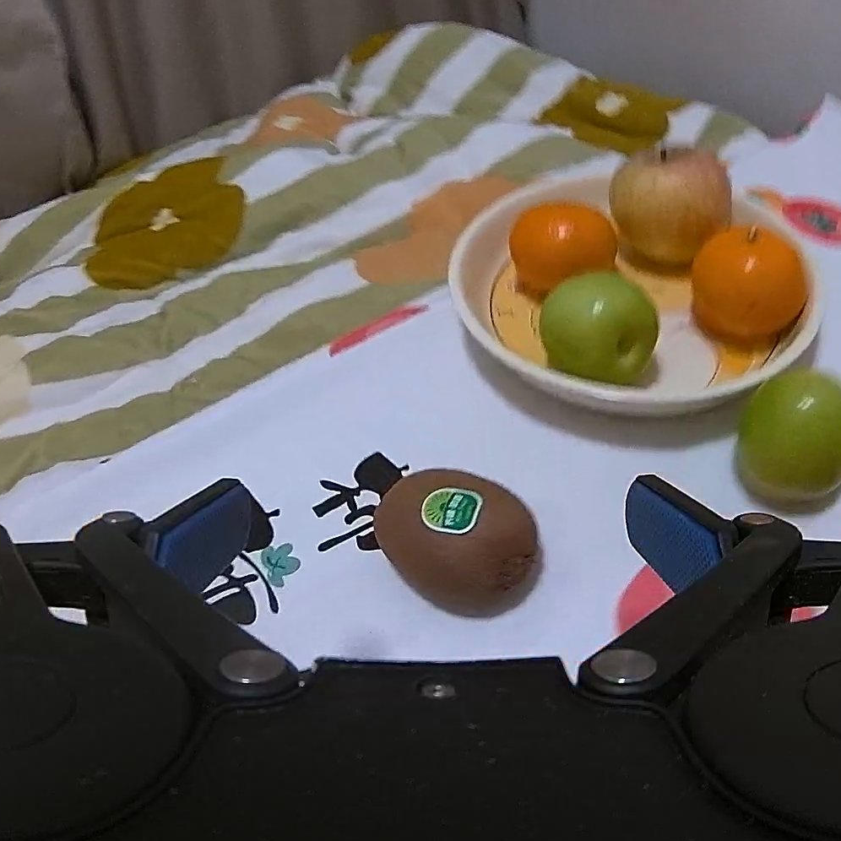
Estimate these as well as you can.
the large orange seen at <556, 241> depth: 32 cm
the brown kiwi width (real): 6 cm
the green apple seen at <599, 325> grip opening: 5 cm
